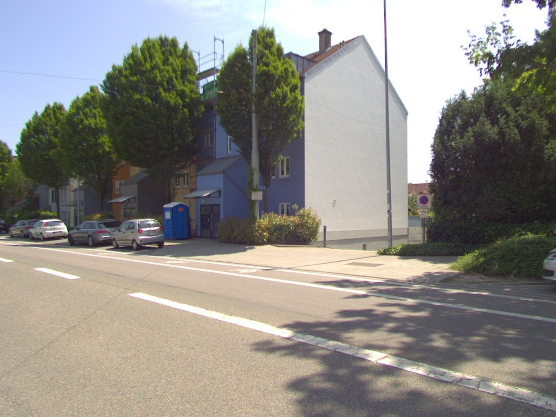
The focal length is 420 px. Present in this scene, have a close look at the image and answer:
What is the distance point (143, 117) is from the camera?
2666cm

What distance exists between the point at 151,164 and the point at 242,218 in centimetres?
805

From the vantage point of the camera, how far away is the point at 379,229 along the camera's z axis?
2871 cm

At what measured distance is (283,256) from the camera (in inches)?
664

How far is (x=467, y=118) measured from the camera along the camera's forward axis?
48.9 feet

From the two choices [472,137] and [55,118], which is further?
[55,118]

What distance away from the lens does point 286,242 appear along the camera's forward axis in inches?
877

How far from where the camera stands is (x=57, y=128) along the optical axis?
145 feet

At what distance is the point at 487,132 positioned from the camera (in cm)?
1393

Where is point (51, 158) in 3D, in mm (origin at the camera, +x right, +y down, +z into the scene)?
(-21925, -4699, 42840)

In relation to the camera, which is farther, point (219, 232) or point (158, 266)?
point (219, 232)

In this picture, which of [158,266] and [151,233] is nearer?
[158,266]

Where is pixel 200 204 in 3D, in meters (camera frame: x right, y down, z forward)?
(-4.80, -0.26, 26.83)

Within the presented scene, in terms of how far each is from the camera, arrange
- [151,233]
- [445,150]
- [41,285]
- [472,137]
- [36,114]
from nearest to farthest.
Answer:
[41,285] → [472,137] → [445,150] → [151,233] → [36,114]

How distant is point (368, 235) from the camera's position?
2785 centimetres

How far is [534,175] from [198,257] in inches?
522

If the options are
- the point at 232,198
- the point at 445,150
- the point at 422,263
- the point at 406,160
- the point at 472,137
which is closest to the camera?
the point at 422,263

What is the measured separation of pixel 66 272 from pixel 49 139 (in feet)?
121

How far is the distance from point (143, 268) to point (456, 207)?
37.0 feet

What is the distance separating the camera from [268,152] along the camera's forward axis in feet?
73.7

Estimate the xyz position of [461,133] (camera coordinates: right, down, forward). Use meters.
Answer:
(6.70, -2.64, 14.64)

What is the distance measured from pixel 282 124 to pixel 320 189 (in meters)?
5.58

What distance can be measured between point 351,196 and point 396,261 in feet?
43.7
